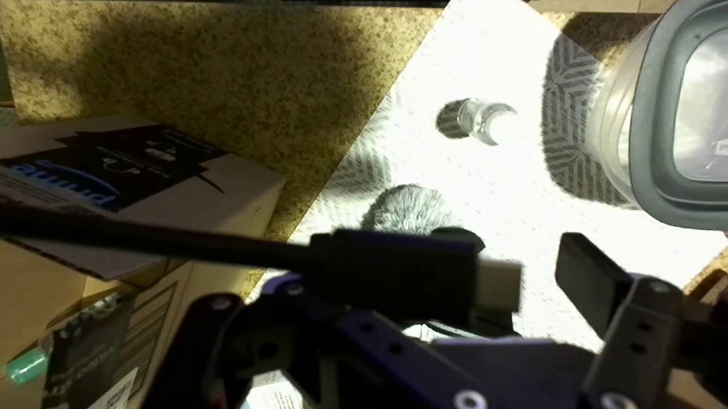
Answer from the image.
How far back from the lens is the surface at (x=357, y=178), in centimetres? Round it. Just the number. 41
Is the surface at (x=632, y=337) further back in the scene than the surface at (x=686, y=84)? no
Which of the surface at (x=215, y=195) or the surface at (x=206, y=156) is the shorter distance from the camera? surface at (x=215, y=195)
